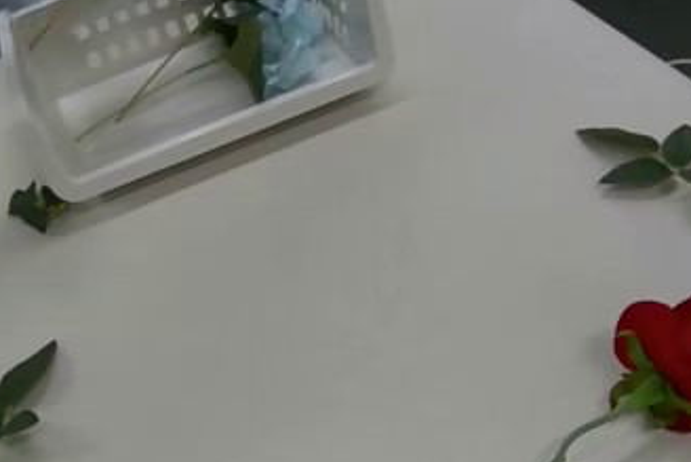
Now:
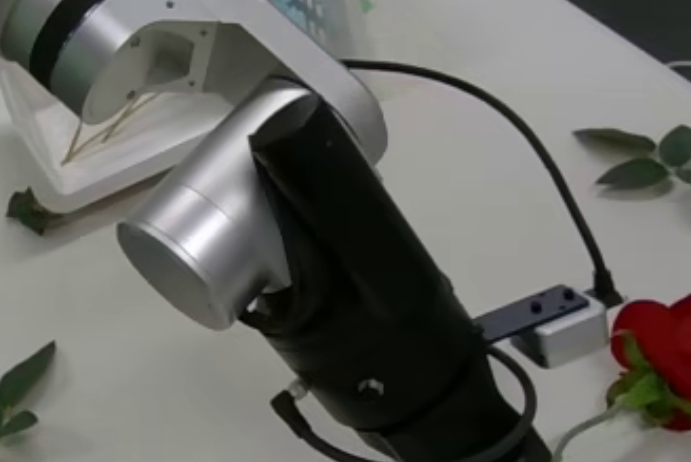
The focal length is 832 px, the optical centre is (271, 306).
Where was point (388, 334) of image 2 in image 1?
moved
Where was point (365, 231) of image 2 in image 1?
moved
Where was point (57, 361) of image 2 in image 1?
[59, 360]
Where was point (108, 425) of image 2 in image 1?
[110, 424]
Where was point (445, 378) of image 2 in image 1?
moved
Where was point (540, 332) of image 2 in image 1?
moved
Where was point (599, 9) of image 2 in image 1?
[601, 6]
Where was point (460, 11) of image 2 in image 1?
[463, 9]
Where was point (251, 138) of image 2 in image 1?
moved
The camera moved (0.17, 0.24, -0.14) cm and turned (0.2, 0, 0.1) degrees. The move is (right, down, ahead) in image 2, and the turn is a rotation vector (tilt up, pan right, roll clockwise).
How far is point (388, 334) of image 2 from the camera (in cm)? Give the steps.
Same point in image 1: it moved, so can't triangulate
Depth ≈ 36.3 cm
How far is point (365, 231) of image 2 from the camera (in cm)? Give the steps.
Same point in image 1: it moved, so can't triangulate
Depth ≈ 33.5 cm
